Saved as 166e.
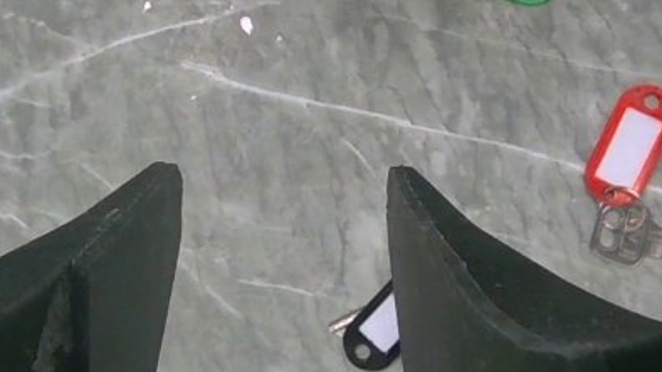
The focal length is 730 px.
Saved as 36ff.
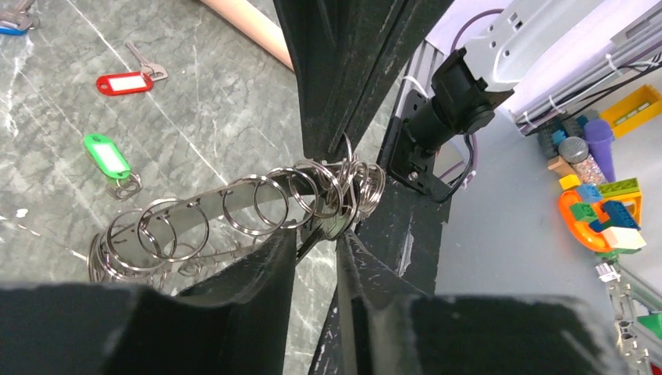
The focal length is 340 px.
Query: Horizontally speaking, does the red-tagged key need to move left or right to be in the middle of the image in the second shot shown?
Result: right
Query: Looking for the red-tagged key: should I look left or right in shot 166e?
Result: right
